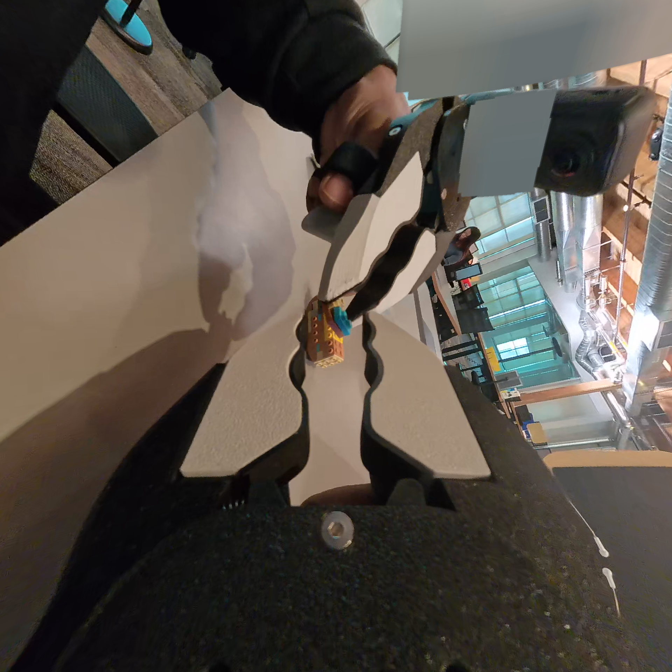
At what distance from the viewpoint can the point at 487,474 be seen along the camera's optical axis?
0.063 meters

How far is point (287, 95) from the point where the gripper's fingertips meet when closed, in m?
0.182

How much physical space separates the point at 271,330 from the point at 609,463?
0.688m

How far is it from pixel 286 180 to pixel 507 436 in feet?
1.227

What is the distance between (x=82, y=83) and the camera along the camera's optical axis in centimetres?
28.1

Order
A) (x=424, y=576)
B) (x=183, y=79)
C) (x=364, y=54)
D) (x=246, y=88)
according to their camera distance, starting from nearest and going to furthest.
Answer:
(x=424, y=576) < (x=364, y=54) < (x=246, y=88) < (x=183, y=79)

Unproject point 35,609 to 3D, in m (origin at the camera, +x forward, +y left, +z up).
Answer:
(0.095, 0.101, -0.092)

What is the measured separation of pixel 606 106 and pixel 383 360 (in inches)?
6.10

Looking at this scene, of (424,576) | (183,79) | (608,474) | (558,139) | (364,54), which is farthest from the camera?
(183,79)

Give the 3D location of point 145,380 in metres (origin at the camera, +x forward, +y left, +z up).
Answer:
(0.146, 0.099, -0.023)

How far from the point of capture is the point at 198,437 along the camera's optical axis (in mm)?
69

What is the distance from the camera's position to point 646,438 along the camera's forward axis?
15.687 ft

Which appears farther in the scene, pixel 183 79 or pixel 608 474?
pixel 183 79

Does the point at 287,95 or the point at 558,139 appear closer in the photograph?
the point at 558,139

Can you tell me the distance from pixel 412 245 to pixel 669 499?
0.640 m

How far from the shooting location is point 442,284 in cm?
289.1

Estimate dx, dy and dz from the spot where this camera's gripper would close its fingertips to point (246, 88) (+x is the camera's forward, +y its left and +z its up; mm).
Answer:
(79, 71, 186)

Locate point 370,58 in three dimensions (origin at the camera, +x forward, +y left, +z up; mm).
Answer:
(190, -23, 187)

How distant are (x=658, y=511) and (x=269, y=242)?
70.0cm

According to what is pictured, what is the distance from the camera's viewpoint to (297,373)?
0.329 feet

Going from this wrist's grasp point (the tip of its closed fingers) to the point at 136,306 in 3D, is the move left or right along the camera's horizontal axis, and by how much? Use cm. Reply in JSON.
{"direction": "left", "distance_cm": 10.9}

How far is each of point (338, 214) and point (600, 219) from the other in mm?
6629

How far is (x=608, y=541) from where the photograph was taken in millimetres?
437

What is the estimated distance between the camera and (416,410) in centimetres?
7.8

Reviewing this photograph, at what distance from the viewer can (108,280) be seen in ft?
0.481

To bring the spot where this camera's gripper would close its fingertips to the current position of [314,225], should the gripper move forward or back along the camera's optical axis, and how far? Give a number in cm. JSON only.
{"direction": "forward", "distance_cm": 2.3}

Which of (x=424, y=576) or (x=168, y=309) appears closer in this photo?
(x=424, y=576)
